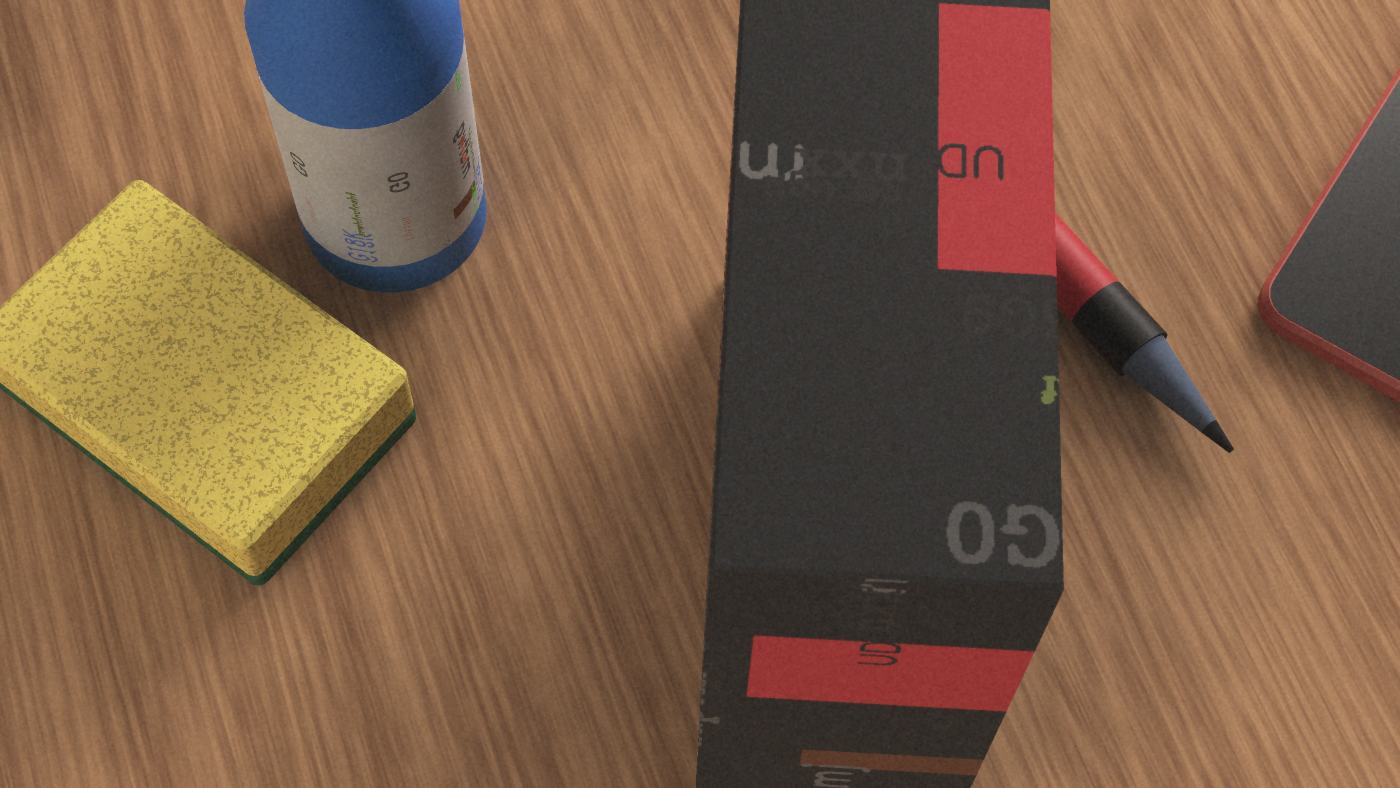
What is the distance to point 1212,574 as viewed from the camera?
1.891 ft

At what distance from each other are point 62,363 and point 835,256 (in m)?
0.259

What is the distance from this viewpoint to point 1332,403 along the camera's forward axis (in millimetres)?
600

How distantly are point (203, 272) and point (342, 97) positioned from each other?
84 mm

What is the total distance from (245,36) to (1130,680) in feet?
1.056

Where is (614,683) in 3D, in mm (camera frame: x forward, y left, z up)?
(560, 22, -76)

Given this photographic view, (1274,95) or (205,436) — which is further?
(1274,95)

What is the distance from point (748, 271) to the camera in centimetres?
39.3

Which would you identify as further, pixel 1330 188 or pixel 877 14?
pixel 1330 188

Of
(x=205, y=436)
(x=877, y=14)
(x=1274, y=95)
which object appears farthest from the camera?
(x=1274, y=95)

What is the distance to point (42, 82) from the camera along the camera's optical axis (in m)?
0.639

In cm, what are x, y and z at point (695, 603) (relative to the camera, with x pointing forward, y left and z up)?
(57.0, 0.1, -5.6)

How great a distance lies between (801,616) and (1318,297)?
0.278 meters

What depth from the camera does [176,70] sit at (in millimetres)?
642

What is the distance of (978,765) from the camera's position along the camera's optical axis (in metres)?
0.461

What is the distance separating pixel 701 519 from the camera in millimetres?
581

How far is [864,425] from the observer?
380 millimetres
